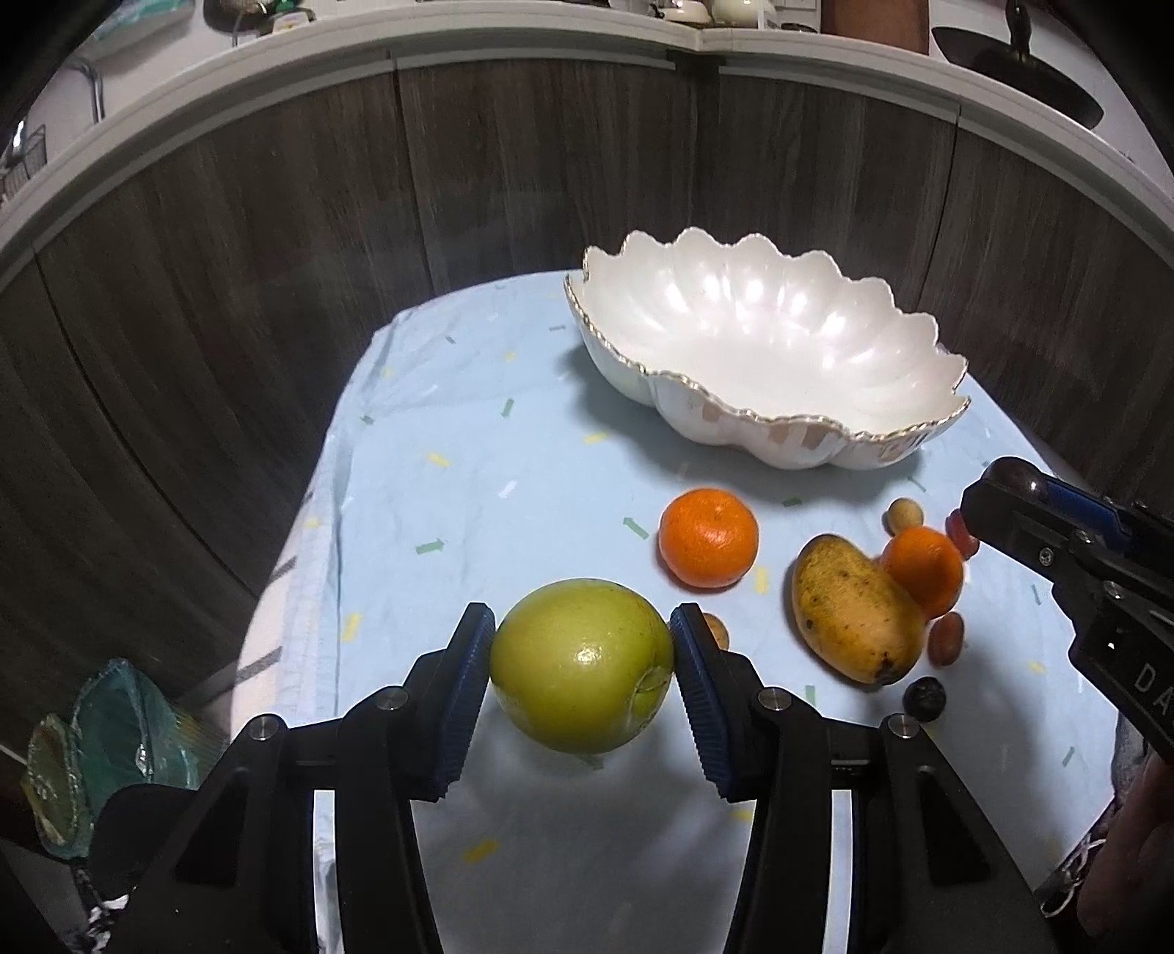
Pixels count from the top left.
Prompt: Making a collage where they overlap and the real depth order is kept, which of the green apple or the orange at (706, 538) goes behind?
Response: The orange

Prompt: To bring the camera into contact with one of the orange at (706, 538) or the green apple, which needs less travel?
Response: The green apple

